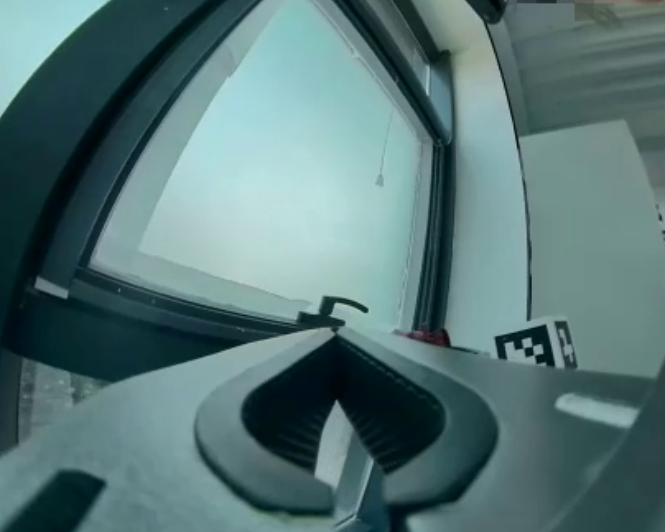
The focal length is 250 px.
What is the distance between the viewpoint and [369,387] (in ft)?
0.311

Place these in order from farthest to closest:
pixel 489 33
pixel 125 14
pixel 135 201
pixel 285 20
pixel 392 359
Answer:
pixel 489 33, pixel 285 20, pixel 135 201, pixel 125 14, pixel 392 359

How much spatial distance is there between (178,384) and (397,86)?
83.6cm

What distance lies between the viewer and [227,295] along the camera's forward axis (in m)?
0.372

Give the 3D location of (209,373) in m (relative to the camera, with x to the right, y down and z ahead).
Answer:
(-0.040, 0.037, 0.079)

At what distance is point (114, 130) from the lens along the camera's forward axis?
0.552ft

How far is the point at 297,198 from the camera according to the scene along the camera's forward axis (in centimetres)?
45.7

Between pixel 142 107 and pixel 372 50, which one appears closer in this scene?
pixel 142 107

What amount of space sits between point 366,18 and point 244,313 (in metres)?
0.733

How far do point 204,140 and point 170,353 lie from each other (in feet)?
0.957

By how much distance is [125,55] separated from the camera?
0.136 m

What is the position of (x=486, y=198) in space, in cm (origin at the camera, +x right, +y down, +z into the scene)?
(54.2, -21.5, 77.2)

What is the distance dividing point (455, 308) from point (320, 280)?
0.496 m

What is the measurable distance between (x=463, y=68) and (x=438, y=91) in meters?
0.215

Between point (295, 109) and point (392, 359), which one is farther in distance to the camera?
point (295, 109)

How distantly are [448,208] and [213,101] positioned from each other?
79.2 centimetres

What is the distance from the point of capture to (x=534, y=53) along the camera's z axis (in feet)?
3.126

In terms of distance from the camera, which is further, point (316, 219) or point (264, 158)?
point (316, 219)

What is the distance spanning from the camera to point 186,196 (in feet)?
1.017

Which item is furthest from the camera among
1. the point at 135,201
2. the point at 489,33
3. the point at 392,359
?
the point at 489,33

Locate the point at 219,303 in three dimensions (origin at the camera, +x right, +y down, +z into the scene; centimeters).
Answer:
(-16.5, 6.1, 35.7)

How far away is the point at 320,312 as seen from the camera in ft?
1.591

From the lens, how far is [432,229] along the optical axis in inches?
31.36
